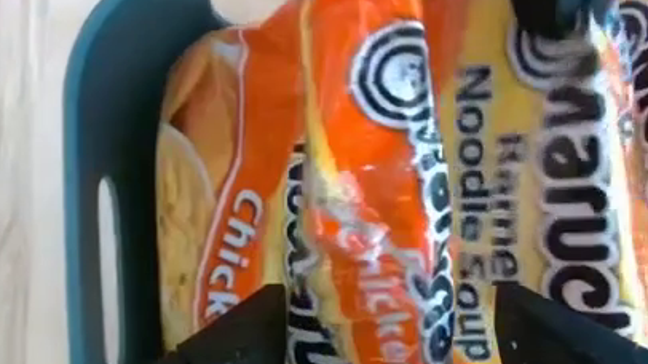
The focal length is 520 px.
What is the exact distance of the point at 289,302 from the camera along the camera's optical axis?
0.087 metres

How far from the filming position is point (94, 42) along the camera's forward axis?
4.51 inches

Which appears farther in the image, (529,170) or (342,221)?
(529,170)

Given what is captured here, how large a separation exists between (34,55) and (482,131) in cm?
16.6

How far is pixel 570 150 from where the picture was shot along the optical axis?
102mm

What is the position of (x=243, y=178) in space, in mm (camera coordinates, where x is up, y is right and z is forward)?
(1, -19, 124)

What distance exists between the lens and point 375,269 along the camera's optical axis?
0.078 metres

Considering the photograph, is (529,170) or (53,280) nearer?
(529,170)

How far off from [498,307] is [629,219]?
33mm

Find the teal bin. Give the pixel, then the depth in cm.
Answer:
(91, 216), 11.3 cm

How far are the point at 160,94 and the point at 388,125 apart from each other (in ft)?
0.285

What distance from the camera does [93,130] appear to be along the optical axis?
0.115 metres

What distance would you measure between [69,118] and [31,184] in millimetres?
91

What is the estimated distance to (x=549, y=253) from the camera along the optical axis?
10.5 centimetres

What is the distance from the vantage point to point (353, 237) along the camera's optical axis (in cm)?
7.8

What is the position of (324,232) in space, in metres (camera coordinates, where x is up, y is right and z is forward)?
(-0.008, 0.000, 0.078)

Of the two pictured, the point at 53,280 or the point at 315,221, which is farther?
the point at 53,280

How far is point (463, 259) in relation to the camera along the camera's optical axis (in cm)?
11.3
